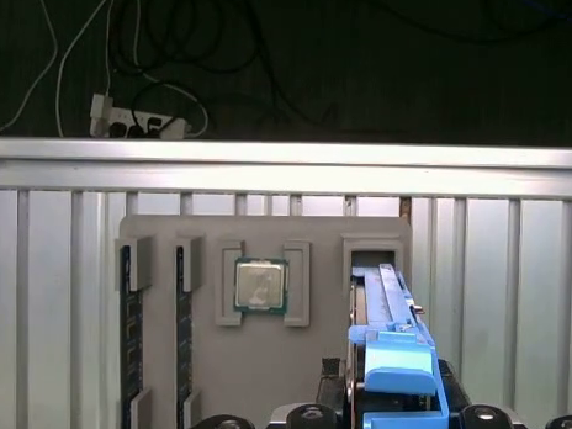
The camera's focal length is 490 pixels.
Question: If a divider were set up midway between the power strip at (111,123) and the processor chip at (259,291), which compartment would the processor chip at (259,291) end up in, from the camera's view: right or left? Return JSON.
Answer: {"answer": "right"}

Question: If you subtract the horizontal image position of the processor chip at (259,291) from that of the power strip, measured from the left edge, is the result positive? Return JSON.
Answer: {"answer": "no"}

